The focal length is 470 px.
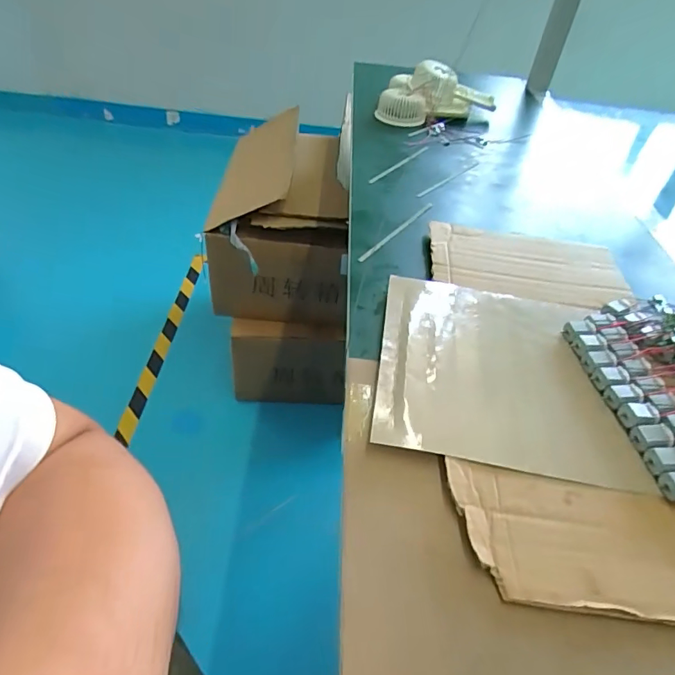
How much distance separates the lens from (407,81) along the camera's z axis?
0.85 m

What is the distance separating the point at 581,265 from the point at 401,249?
0.19 meters

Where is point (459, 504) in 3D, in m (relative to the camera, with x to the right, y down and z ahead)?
(0.080, 0.110, 0.309)

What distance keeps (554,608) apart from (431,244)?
14.59 inches

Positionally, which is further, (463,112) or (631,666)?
(463,112)

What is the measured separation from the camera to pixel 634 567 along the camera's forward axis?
0.29 metres

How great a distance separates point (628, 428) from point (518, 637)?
183 millimetres

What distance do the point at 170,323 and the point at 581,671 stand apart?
1.50m

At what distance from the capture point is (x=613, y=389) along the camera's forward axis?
0.38 m

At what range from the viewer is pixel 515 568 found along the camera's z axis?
0.933 ft

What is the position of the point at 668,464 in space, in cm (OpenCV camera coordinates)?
(23.2, 8.9, 33.0)

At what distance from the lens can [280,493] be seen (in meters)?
1.27

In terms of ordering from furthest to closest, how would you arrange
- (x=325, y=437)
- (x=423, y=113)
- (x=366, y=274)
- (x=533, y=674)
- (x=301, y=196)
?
1. (x=325, y=437)
2. (x=301, y=196)
3. (x=423, y=113)
4. (x=366, y=274)
5. (x=533, y=674)

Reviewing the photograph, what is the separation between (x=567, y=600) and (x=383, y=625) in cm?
10.9

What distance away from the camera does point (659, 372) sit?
0.39 m

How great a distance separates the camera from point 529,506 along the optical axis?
31.4cm

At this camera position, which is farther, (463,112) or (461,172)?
(463,112)

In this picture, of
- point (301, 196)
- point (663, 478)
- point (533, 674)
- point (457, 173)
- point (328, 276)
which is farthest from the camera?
point (328, 276)

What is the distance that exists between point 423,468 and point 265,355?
0.93 metres

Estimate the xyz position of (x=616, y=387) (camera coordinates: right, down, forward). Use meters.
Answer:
(0.224, 0.040, 0.378)

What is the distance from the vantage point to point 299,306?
114.8 centimetres

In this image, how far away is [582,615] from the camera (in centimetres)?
27.2

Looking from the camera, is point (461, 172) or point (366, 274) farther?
point (461, 172)
